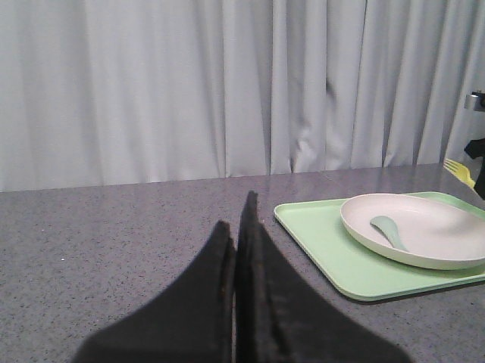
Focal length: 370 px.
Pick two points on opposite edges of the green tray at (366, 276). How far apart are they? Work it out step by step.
True size: about 25.9 cm
Edge pixels: (274, 213), (434, 289)
Size in the image = sqrt((434 - 274)^2 + (289 - 213)^2) = 177 px
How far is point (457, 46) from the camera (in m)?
0.906
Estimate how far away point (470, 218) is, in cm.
61.0
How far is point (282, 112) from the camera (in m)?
0.828
